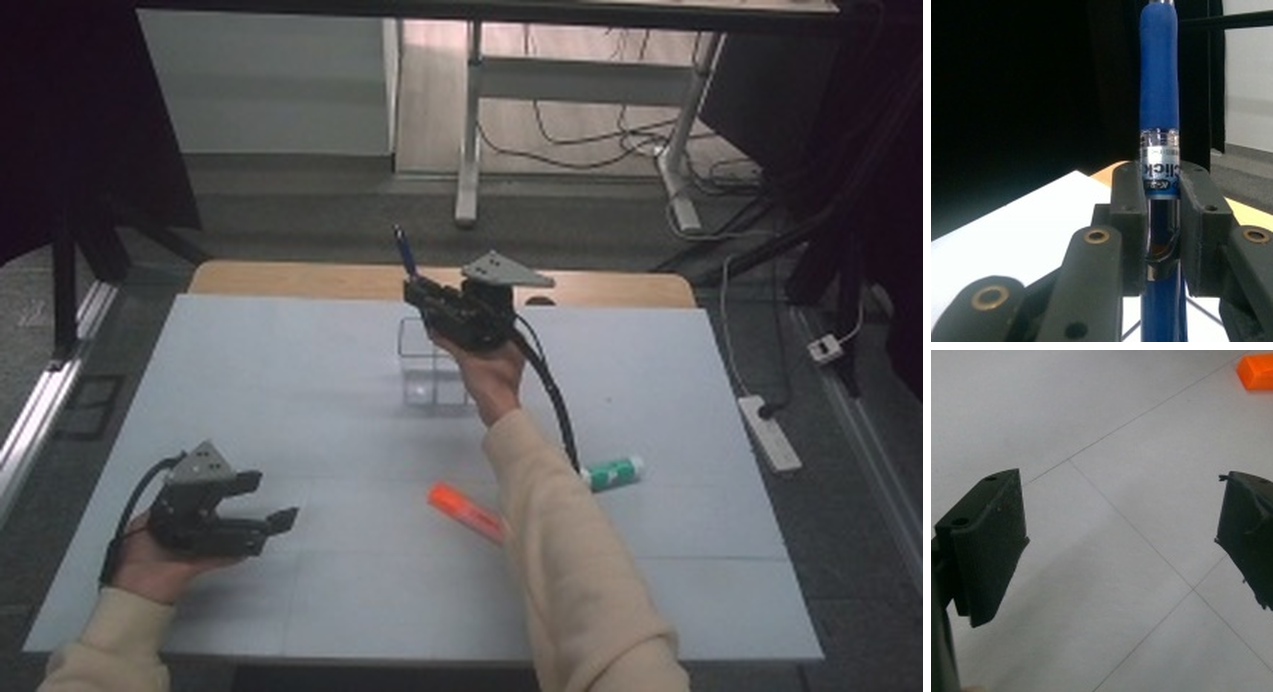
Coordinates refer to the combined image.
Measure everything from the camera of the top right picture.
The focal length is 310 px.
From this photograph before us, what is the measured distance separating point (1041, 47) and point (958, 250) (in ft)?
2.997

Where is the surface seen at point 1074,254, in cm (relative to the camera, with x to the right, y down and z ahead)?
(-0.5, 1.7, 6.3)

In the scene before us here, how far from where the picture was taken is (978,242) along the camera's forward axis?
1.292 ft

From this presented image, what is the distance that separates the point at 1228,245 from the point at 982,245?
36.9cm

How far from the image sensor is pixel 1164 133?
0.090 m

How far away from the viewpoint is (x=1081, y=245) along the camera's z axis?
0.066m

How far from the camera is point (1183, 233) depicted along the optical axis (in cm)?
8.3

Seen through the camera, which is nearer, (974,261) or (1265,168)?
(974,261)

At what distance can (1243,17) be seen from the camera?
86.5cm

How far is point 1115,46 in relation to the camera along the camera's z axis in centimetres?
127.6

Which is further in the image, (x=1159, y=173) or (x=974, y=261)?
(x=974, y=261)

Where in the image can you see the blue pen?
(1158,100)

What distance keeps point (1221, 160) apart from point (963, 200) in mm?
1364

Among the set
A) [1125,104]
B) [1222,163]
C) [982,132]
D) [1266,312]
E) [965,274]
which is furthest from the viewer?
[1222,163]

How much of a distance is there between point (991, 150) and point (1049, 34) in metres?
0.464

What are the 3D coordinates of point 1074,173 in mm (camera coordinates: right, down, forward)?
(-44, 3, 510)

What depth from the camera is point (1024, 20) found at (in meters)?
1.060

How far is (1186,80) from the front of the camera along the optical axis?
3.878 ft
